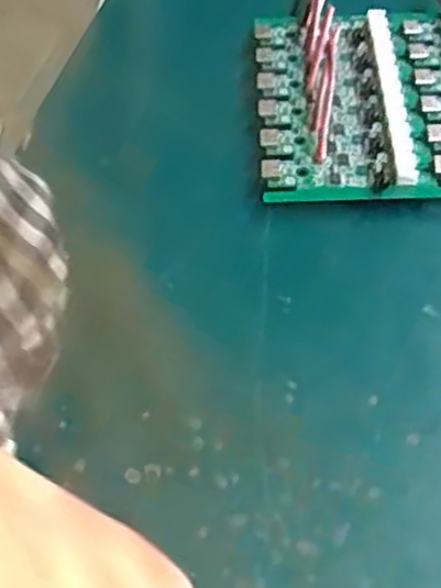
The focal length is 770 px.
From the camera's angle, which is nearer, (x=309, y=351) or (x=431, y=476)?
(x=431, y=476)

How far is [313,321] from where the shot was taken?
0.259 metres

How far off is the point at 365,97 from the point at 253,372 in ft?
0.406

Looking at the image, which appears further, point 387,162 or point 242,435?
point 387,162

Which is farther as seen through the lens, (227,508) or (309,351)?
(309,351)

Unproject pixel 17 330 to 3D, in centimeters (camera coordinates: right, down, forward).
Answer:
(-5.2, 0.9, 19.8)

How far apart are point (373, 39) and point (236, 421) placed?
0.571 feet

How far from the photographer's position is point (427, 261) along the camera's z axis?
0.268 metres

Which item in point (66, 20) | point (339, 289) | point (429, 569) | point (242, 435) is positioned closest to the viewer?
point (429, 569)

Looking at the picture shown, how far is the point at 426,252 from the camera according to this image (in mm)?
271

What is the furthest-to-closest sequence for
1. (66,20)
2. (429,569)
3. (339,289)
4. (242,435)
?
(66,20), (339,289), (242,435), (429,569)

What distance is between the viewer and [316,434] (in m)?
0.236

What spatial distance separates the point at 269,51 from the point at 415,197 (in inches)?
3.77

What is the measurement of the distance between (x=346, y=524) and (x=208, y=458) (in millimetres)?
45

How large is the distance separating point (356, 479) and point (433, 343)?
5.5 centimetres

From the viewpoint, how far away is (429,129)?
0.290 m

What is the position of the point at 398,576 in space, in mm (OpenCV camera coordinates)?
(49, 77, 211)

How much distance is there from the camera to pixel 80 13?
1.736 m

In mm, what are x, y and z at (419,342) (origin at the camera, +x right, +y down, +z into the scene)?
(66, 16, 252)

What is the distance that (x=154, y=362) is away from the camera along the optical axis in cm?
25.3

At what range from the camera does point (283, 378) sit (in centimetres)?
24.7

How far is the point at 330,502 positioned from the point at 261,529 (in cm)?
2.2

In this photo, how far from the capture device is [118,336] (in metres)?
0.257
